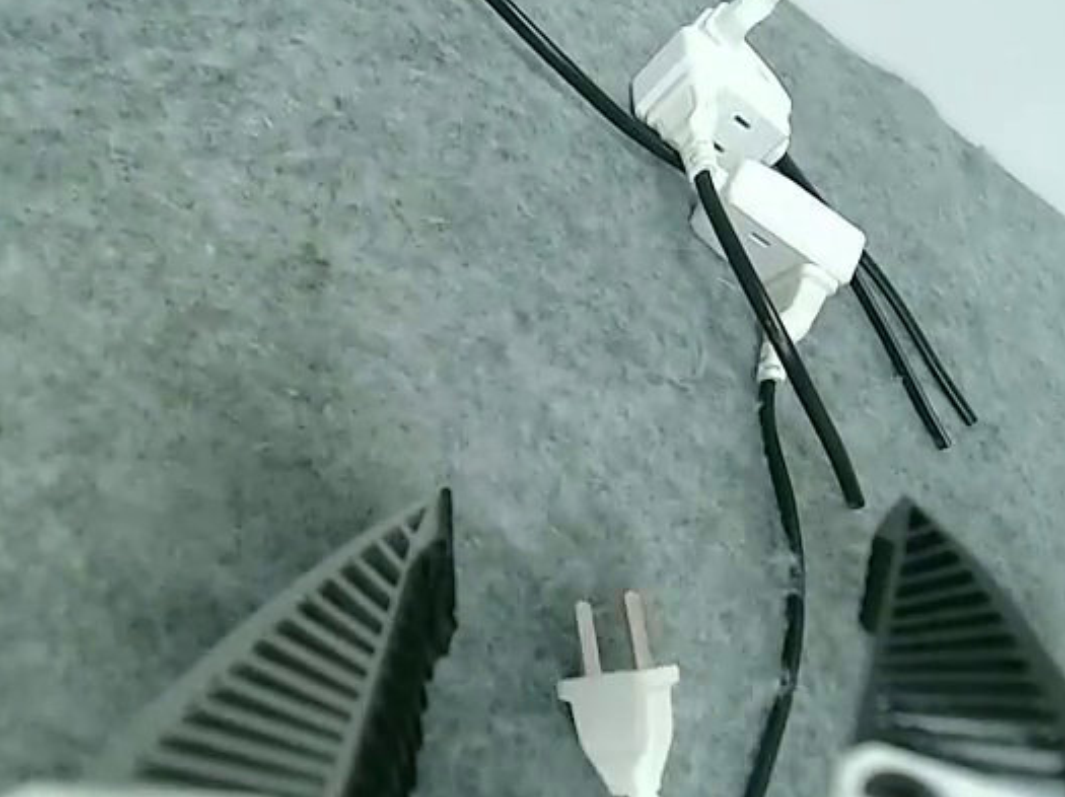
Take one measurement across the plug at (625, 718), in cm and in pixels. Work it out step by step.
Actual size ≈ 1.9 cm
Edges: (570, 714), (671, 722)
Apparent size = √((671 − 570)² + (722 − 714)²) = 101 px
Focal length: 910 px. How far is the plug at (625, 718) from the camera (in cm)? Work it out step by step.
Distance = focal length × actual size ÷ apparent size = 910 × 1.9 ÷ 101 = 17.1 cm
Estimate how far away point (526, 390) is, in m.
0.192
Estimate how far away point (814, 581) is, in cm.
21.8
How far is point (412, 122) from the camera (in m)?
0.203
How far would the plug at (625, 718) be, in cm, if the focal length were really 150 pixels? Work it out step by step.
Distance = focal length × actual size ÷ apparent size = 150 × 1.9 ÷ 101 = 2.8 cm
